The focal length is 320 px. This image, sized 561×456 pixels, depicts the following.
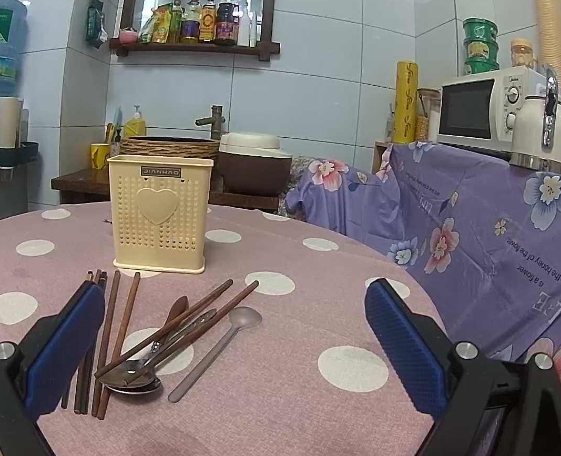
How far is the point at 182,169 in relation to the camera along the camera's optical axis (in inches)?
15.60

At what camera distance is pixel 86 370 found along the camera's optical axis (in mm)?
220

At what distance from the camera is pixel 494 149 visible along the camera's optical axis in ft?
2.478

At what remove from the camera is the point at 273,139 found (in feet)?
3.186

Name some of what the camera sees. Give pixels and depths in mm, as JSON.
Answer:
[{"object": "cream holder", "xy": [159, 212], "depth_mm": 408}, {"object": "table", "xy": [287, 444], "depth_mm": 195}, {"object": "metal spoon", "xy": [134, 379], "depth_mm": 221}, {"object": "grey spoon", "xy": [215, 352], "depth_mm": 289}]

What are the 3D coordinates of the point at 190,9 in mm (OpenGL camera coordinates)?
(-365, 938, -1120)

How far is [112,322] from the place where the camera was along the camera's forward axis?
298mm

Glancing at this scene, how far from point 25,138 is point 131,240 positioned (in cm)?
93.4

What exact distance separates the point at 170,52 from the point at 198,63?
14.3 cm

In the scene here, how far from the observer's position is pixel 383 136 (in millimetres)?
1457

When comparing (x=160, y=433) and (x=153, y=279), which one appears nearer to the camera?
(x=160, y=433)

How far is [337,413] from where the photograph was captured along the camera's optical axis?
229 mm

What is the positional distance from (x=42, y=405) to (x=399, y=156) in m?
1.304

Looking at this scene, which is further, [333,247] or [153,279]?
[333,247]

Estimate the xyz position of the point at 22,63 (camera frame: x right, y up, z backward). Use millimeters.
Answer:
(-957, 600, -805)

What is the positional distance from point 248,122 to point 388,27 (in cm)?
85.6

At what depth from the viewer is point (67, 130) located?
96.8 cm

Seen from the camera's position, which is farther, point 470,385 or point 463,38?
point 463,38
